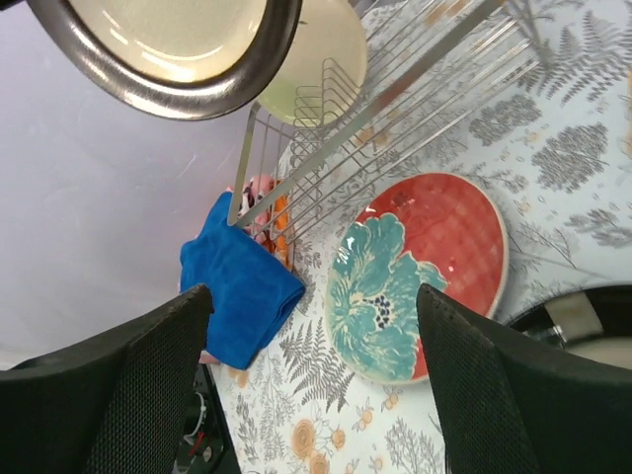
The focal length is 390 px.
Do I correct left or right to get aligned with the cloth at pixel x=255, y=291?
Left.
How far do I shift left or right to line up with the glossy plate at pixel x=433, y=229? A rough figure will do. Write numbers in words.
Twelve centimetres to the right.
How much reach is still needed along the approach axis to get level with the cloth at pixel x=255, y=291? A rough figure will do. Write numbers in words.
Twenty-two centimetres.
